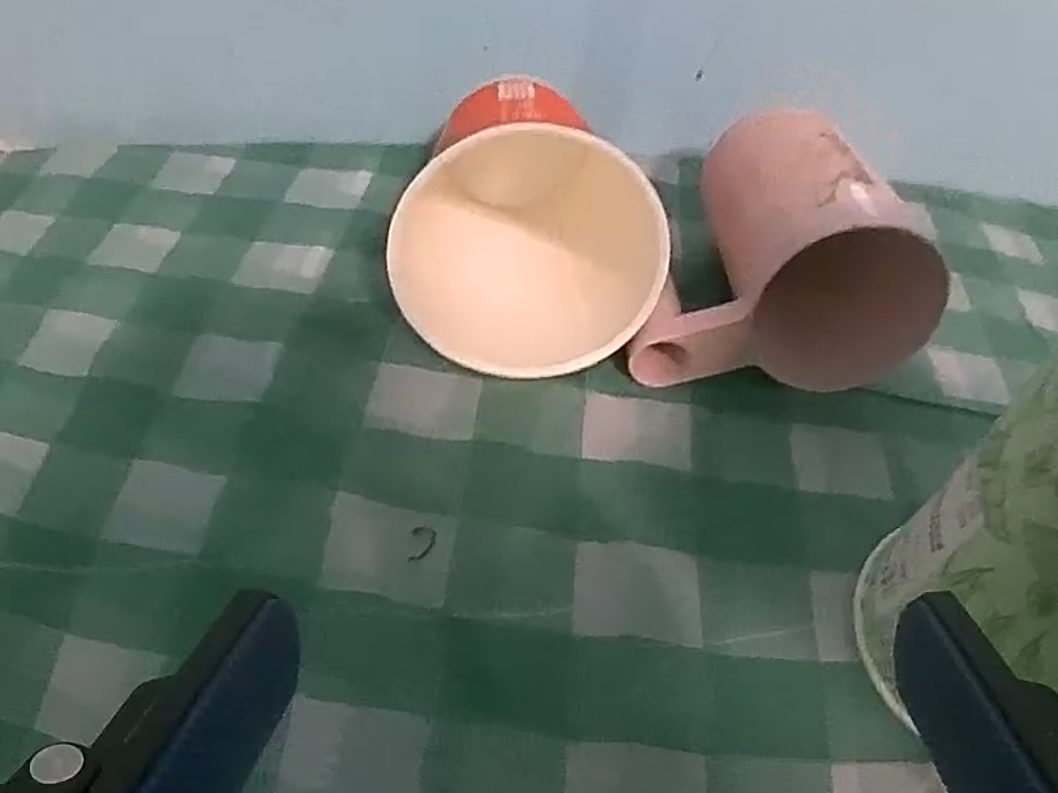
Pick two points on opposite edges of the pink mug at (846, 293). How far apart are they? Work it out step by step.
Actual span ≈ 8.8 cm
Opposite edges: (712, 241), (936, 328)
Span in pixels = √((936 − 712)² + (328 − 241)²) = 240 px
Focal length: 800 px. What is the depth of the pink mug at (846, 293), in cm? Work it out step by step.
Depth = focal length × actual span / span in pixels = 800 × 8.8 / 240 = 29.3 cm
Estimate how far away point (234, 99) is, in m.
0.353
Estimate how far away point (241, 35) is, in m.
0.330
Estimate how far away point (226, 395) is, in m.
0.246
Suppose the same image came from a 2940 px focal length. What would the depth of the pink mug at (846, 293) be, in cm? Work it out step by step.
Depth = focal length × actual span / span in pixels = 2940 × 8.8 / 240 = 107.8 cm
